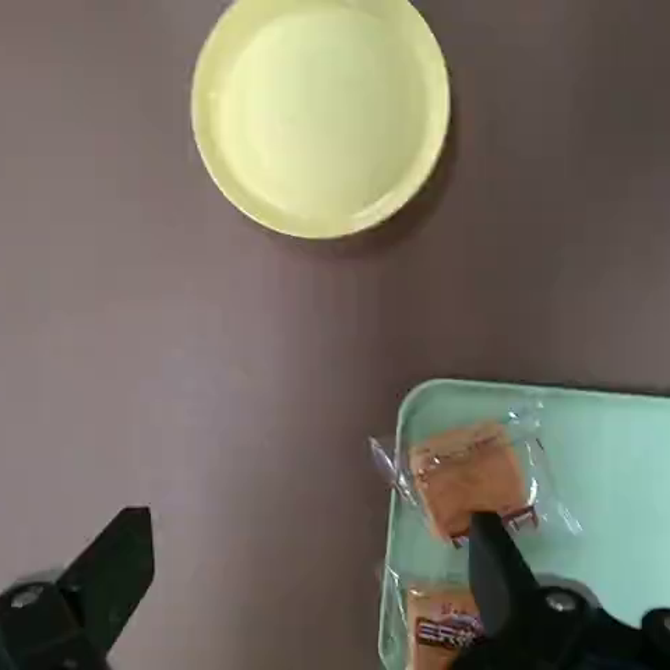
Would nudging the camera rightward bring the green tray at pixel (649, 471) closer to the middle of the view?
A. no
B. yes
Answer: B
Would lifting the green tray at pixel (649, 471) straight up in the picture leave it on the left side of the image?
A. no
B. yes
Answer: A
